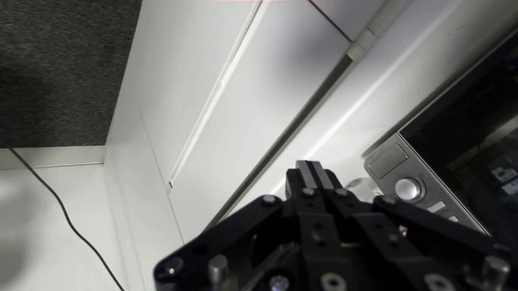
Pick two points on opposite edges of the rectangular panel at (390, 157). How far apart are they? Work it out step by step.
Physical size ≈ 6.3 cm
Endpoints: (372, 172), (403, 148)
Apparent size = √((403 − 372)² + (172 − 148)²) = 39 px
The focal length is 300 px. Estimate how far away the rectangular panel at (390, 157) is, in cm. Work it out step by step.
Distance from the camera = focal length × physical size / apparent size = 300 × 6.3 / 39 = 48.5 cm
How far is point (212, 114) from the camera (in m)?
0.65
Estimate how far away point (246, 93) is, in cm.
54.5
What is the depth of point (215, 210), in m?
0.65
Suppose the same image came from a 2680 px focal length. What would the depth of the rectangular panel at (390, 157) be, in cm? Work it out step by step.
Distance from the camera = focal length × physical size / apparent size = 2680 × 6.3 / 39 = 432.9 cm
